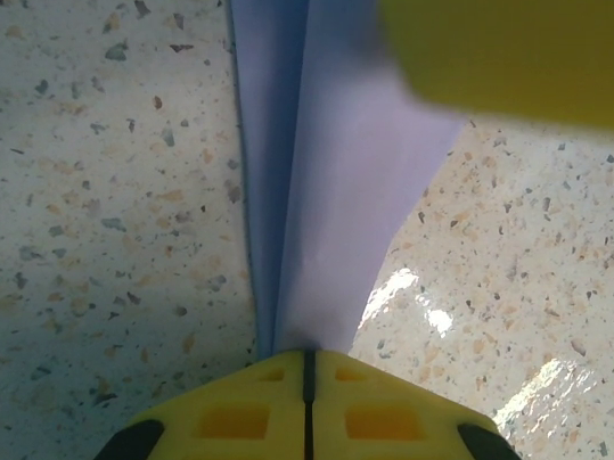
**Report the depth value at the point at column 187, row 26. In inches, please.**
3.4 inches

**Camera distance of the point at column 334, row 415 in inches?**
2.6 inches

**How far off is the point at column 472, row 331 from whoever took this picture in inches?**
4.3 inches

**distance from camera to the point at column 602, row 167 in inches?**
4.8 inches

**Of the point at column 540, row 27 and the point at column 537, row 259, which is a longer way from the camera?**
the point at column 537, row 259

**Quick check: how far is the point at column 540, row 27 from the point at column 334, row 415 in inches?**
2.2 inches

